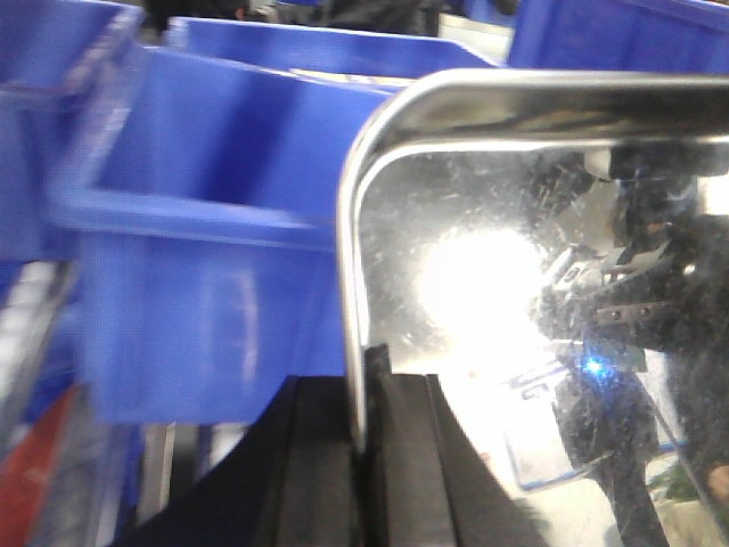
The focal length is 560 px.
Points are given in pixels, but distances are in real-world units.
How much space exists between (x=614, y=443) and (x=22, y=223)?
54.1 centimetres

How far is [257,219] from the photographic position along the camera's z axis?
0.31m

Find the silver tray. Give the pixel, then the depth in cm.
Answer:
(513, 275), 13.9 cm

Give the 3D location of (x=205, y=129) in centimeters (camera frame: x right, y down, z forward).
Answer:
(-15.9, -13.3, 62.3)

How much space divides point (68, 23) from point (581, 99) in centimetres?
73.1

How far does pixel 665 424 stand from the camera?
0.16m

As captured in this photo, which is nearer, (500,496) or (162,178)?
(500,496)

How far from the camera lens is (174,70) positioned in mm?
588

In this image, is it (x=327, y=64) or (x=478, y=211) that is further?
(x=327, y=64)

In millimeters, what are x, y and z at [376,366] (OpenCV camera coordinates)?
(6, 24, 118)

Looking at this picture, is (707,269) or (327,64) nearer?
(707,269)

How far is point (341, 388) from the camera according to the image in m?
0.11

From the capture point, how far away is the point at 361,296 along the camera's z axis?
14.2 centimetres

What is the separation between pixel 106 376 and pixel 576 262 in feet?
1.02

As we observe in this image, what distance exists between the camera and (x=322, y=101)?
2.025 feet

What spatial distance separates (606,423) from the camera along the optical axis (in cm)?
14.7

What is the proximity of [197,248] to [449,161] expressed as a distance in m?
0.21

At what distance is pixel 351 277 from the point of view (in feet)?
0.41
